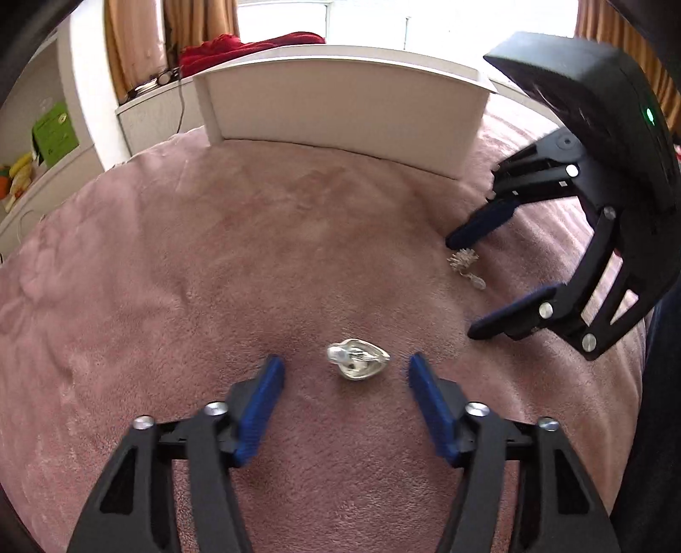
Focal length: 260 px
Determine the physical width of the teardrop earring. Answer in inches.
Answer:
1.0
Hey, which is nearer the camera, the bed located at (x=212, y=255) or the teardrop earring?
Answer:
teardrop earring
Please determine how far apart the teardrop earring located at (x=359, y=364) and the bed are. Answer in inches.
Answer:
4.5
